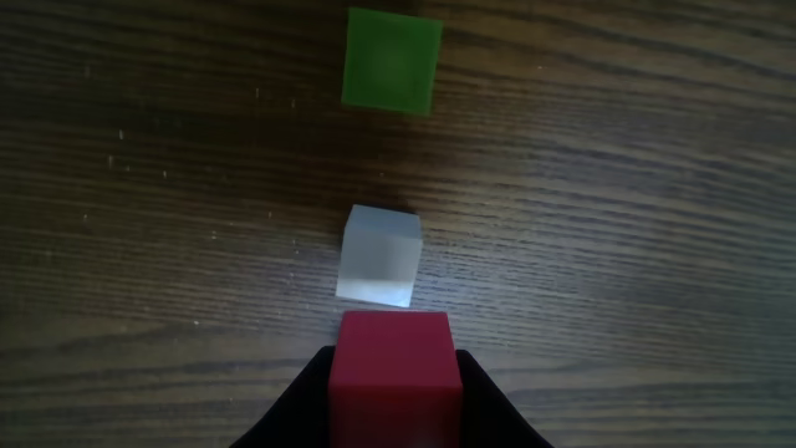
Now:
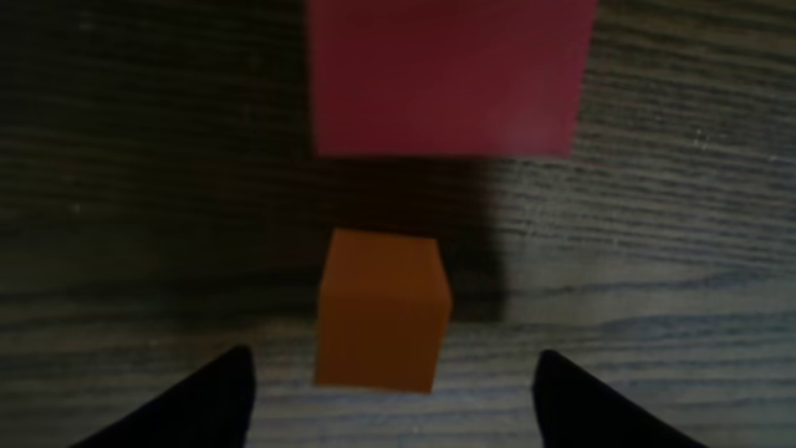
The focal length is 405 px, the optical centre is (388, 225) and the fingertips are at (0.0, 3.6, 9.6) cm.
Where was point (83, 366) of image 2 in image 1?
[187, 412]
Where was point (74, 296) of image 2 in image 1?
[187, 370]
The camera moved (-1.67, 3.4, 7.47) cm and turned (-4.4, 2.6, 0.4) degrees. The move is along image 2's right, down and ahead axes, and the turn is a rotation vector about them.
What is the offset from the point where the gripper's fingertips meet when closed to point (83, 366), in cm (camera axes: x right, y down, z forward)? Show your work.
Same point in image 1: (187, 412)
Lens distortion: small
Without the rotation = (187, 412) rotated by (4.4, -2.6, -0.4) degrees = (172, 381)
Shift in x = 172 - 83 = 89 px
Pixels from centre = 172 - 388 = -216 px
Depth = (focal length * move right - pixels from centre * move ahead) / shift = (405 * (-1.67) - (-216) * 7.47) / 89 = (-676.35 - (-1613.52)) / 89 = 937.17 / 89 = 10.5 cm
Right of the camera = (x - centre x) * depth / focal length = (83 - 388) * 10.5 / 405 = -7.9 cm
Down from the camera = (y - centre y) * depth / focal length = (366 - 225) * 10.5 / 405 = 3.7 cm
From the fingertips = (right, down, depth) - fingertips = (-7.9, 3.7, 10.5) - (0.0, 3.6, 9.6) = (-7.9, 0.1, 0.9) cm
Between the fingers? no
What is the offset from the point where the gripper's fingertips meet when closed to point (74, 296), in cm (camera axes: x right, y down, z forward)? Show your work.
Same point in image 1: (187, 370)
Lens distortion: small
Without the rotation = (187, 370) rotated by (4.4, -2.6, -0.4) degrees = (170, 340)
Shift in x = 170 - 74 = 96 px
Pixels from centre = 170 - 388 = -218 px
Depth = (focal length * move right - pixels from centre * move ahead) / shift = (405 * (-1.67) - (-218) * 7.47) / 96 = (-676.35 - (-1628.46)) / 96 = 952.11 / 96 = 9.9 cm
Right of the camera = (x - centre x) * depth / focal length = (74 - 388) * 9.9 / 405 = -7.7 cm
Down from the camera = (y - centre y) * depth / focal length = (296 - 225) * 9.9 / 405 = 1.7 cm
From the fingertips = (right, down, depth) - fingertips = (-7.7, 1.7, 9.9) - (0.0, 3.6, 9.6) = (-7.7, -1.9, 0.3) cm
Between the fingers? no
